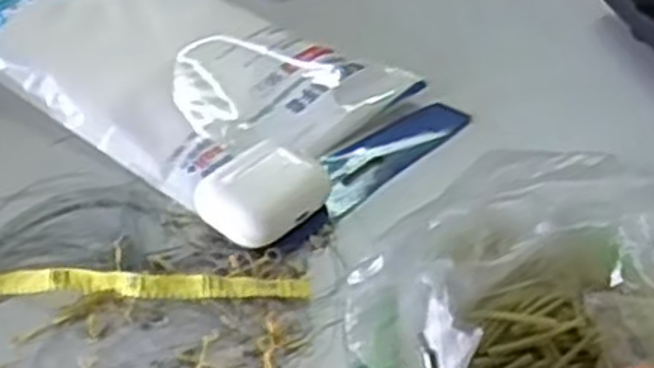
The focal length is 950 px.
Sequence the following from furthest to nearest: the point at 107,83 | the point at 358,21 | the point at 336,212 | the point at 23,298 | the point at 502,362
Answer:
the point at 358,21 > the point at 107,83 > the point at 336,212 > the point at 23,298 > the point at 502,362

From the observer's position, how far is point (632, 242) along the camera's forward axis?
0.351m

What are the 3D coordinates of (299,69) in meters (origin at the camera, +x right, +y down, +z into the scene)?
(-0.014, -0.061, 0.506)

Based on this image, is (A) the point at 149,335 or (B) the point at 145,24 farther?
(B) the point at 145,24

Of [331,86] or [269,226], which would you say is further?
[331,86]

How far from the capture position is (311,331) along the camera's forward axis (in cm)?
38.0

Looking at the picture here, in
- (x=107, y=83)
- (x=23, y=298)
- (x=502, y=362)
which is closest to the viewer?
(x=502, y=362)

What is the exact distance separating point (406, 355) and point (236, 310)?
0.093 m

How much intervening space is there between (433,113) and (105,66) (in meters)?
0.175

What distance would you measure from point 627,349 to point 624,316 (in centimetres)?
1.2

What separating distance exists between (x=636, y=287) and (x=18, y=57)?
1.114 feet

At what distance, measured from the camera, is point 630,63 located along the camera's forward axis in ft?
1.835

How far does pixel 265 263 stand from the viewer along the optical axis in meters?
0.406

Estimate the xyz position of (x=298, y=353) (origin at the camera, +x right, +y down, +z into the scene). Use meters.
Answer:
(-0.011, 0.066, 0.372)

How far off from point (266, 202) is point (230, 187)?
17 millimetres

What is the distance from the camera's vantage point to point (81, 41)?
1.697 feet

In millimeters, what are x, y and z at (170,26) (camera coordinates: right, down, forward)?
(-86, -87, 522)

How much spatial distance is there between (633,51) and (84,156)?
0.321 meters

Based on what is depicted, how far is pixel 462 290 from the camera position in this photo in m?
0.362

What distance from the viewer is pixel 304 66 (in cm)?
50.8

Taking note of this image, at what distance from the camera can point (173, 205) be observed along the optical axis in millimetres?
441

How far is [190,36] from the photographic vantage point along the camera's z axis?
0.517m

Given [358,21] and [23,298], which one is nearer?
[23,298]
